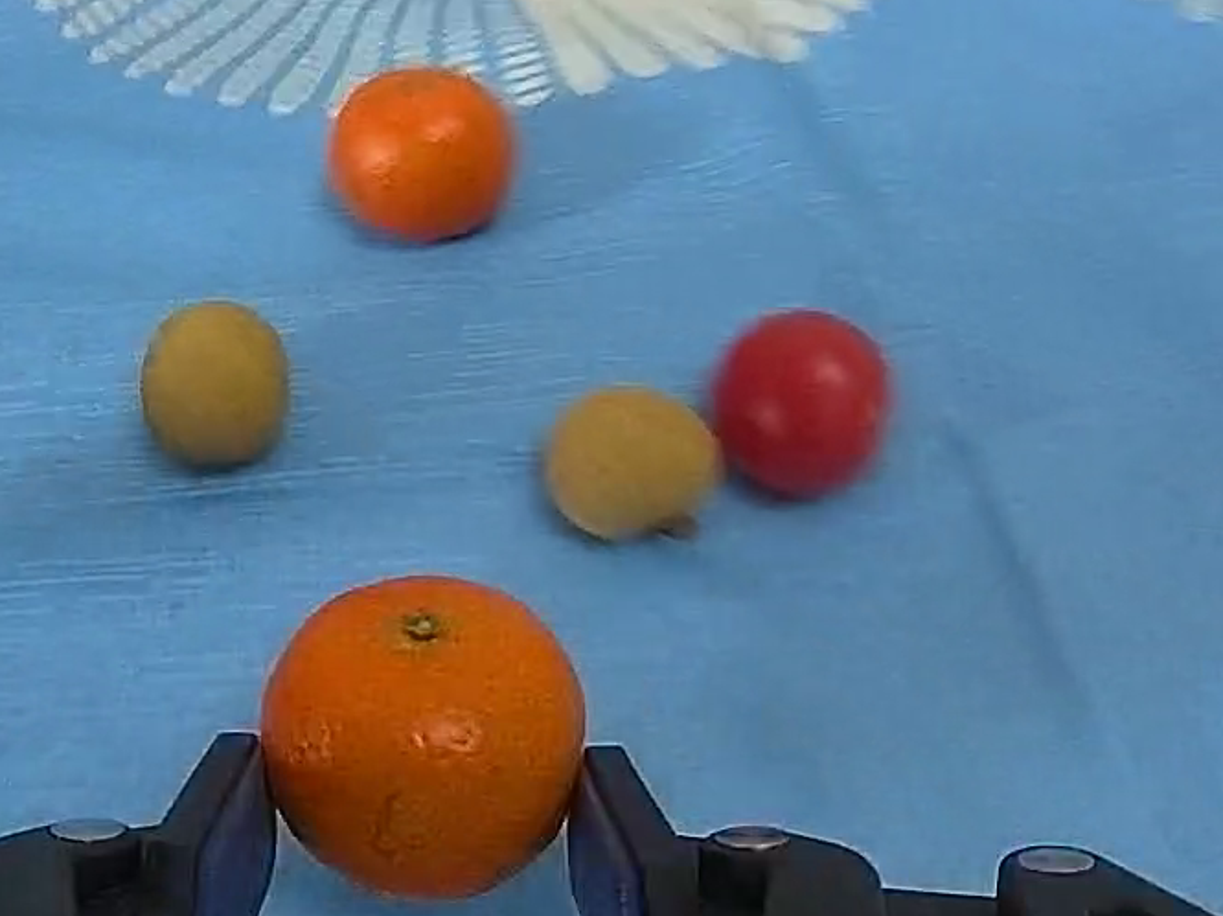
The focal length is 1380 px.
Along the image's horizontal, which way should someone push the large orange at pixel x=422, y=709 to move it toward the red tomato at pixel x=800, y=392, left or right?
right

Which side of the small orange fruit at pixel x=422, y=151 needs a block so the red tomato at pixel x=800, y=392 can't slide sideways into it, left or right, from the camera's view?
right

